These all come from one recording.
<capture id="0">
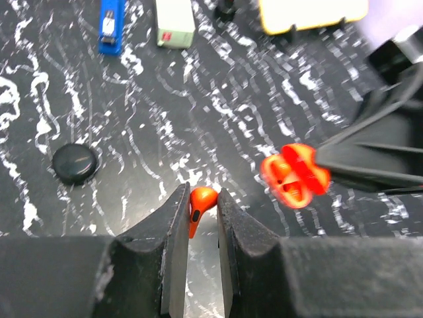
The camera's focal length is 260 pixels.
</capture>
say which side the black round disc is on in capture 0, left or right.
Left
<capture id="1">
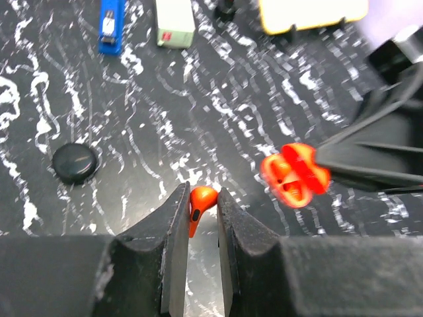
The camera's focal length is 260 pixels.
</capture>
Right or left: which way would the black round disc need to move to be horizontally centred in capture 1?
Right
